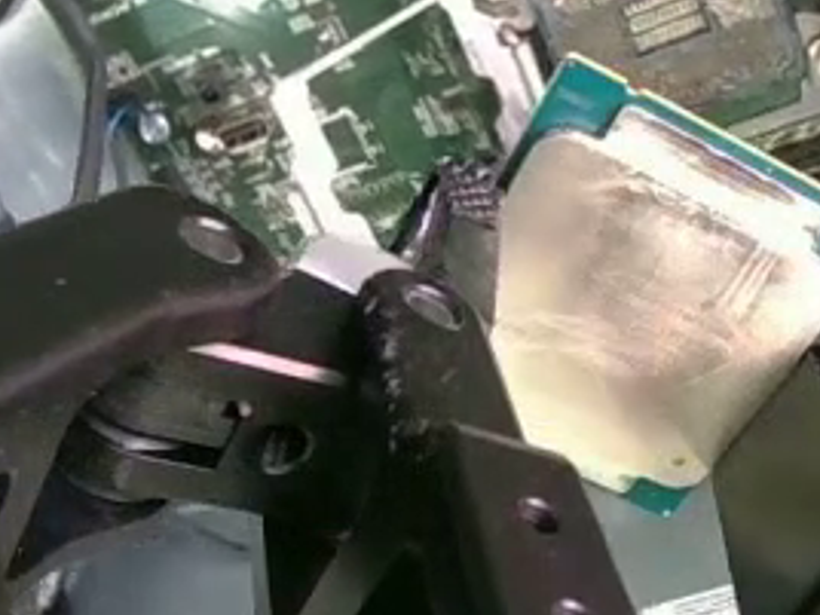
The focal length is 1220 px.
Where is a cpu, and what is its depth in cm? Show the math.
Position in the image: (665, 279)
Opposite edges: (496, 217), (782, 375)
Size in the image = sqrt((782 - 496)^2 + (375 - 217)^2) = 327 px
Real size: about 4.1 cm
Depth = focal length * real size / size in the image = 1220 * 4.1 / 327 = 15.3 cm
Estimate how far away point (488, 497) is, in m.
0.086
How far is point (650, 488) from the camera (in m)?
0.163
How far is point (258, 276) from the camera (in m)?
0.105
